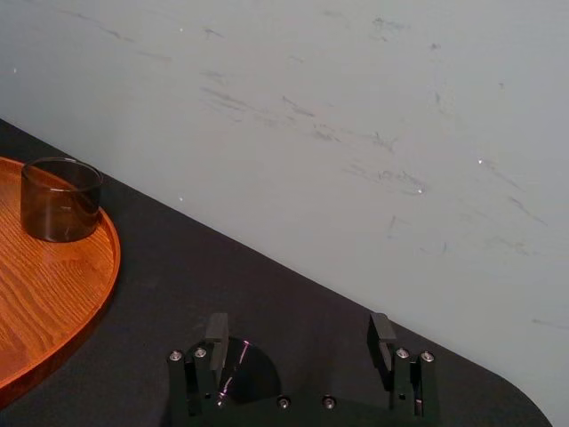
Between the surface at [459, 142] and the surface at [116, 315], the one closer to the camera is the surface at [116, 315].
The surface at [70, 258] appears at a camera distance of 319 millimeters.
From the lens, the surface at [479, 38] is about 315 millimeters away.
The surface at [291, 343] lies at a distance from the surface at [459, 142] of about 259 millimeters.
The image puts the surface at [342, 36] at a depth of 348 millimeters.
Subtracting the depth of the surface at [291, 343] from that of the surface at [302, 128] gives 59 millimeters.
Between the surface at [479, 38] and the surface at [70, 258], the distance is 424 millimeters.
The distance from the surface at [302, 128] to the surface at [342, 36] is 100 millimeters.
